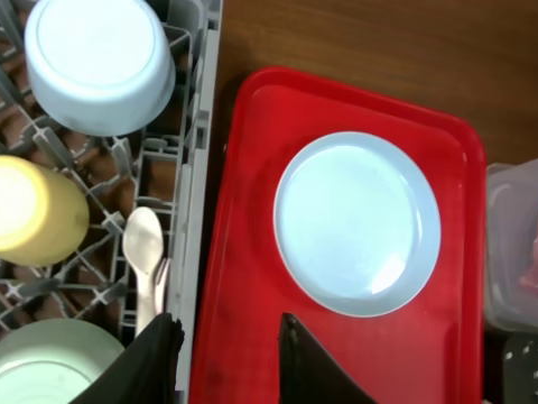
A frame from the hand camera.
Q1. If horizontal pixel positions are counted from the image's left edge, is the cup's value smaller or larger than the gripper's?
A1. smaller

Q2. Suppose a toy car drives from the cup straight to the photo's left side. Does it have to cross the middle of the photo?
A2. no

